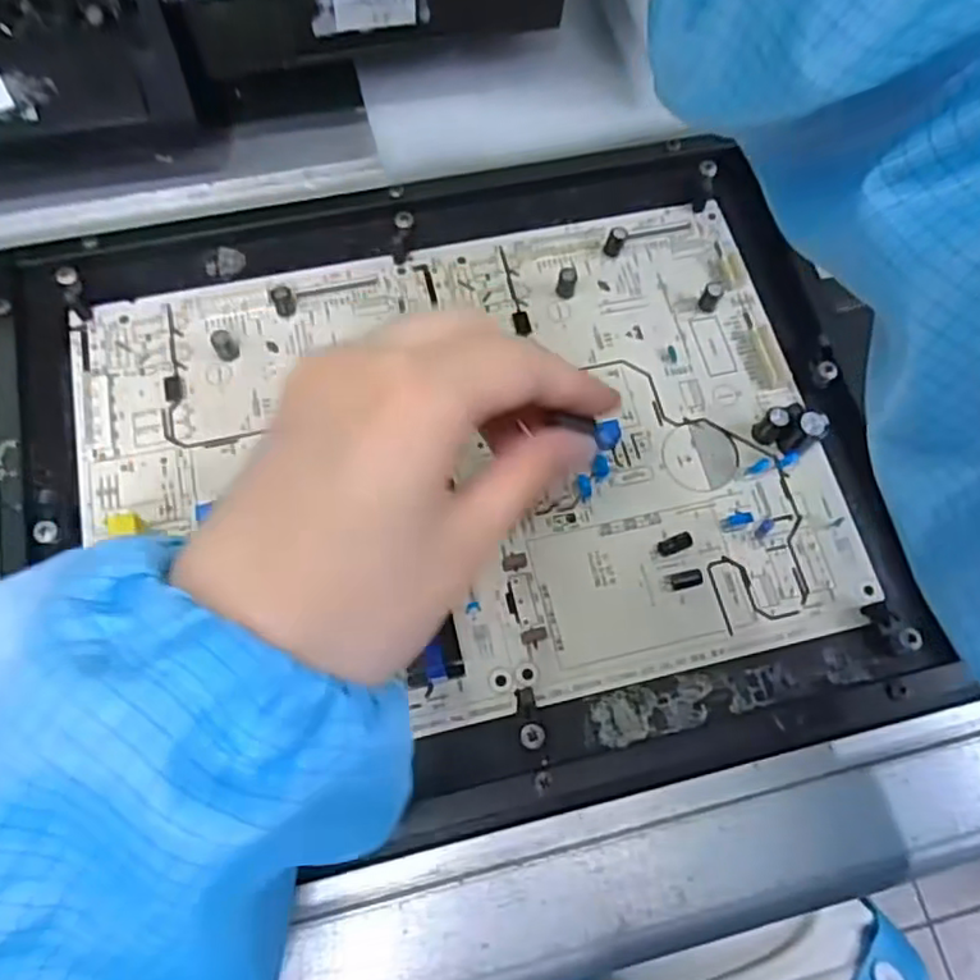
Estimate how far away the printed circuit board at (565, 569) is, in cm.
29.6
